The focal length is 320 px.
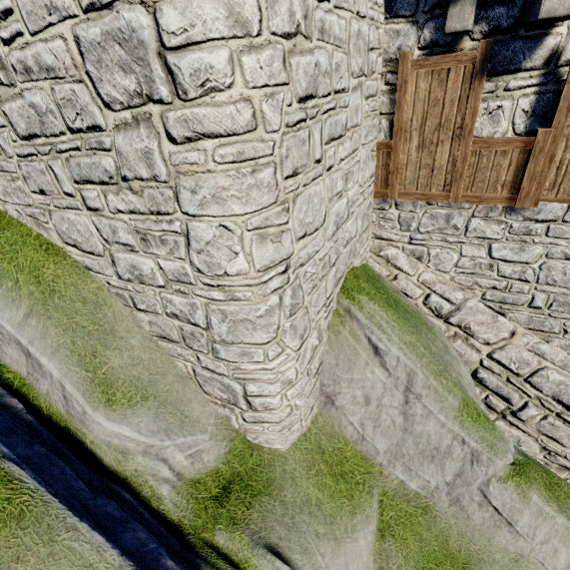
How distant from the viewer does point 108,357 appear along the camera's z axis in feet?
13.3

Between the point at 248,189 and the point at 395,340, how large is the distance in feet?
11.4

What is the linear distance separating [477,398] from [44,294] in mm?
7148

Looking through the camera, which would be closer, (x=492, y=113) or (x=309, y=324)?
(x=309, y=324)

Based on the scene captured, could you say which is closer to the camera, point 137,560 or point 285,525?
point 137,560

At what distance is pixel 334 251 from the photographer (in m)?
4.63

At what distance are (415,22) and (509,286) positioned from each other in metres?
4.53

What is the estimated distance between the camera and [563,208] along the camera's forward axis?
196 inches

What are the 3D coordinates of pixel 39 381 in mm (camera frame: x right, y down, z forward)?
(-3220, 1270, 4061)

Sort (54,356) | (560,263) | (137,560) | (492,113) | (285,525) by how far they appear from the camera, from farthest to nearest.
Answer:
1. (560,263)
2. (492,113)
3. (285,525)
4. (54,356)
5. (137,560)

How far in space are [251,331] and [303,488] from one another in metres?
2.81

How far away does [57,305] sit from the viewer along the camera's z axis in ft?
13.1

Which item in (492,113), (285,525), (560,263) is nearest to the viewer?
(285,525)

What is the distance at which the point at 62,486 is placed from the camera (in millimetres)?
3075

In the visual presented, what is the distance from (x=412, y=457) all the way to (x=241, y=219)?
459 centimetres

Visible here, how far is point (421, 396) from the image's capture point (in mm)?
4922

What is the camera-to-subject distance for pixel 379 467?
511 cm

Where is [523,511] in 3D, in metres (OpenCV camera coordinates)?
(3.40, 3.24, 4.65)

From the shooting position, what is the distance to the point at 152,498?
389cm

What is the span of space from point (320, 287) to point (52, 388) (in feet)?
12.2

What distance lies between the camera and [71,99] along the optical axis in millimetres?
2751

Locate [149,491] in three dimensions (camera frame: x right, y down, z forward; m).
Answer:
(-1.70, 2.58, 3.91)

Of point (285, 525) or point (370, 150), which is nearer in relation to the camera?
point (285, 525)
